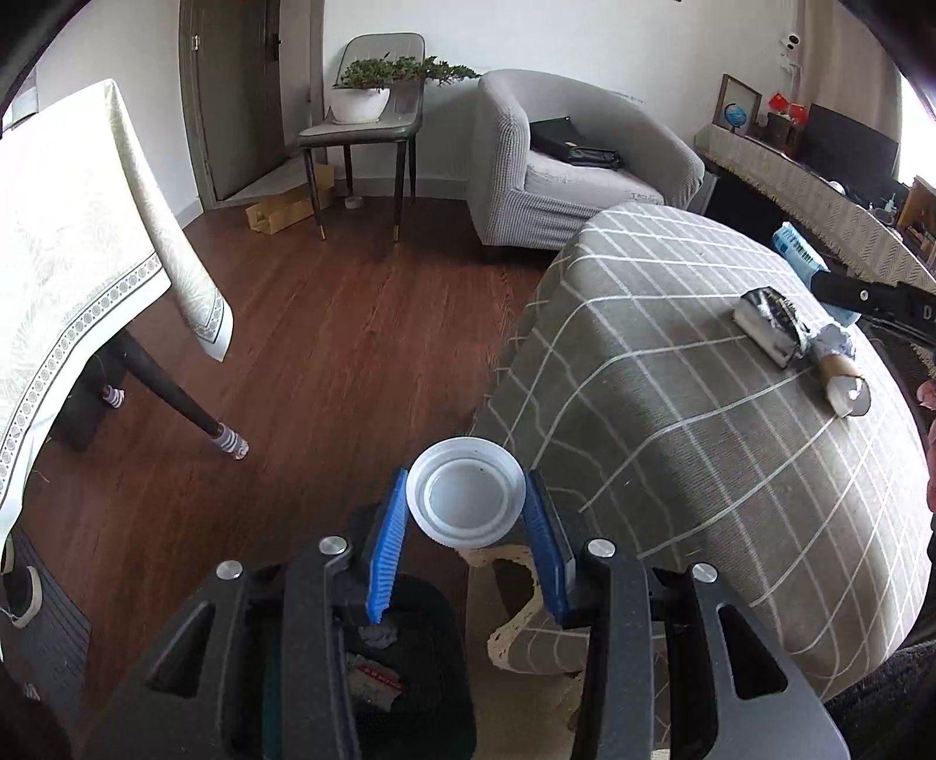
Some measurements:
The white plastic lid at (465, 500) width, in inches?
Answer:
roughly 1.6 inches
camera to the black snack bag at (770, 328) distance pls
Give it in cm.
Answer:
roughly 16.4 centimeters
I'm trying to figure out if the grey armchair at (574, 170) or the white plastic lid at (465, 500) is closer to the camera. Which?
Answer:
the white plastic lid
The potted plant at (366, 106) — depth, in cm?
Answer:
roughly 93.7 centimeters
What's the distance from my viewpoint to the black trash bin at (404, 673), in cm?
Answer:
roughly 42.5 centimeters
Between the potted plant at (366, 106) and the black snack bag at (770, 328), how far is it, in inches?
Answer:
roughly 52.6 inches
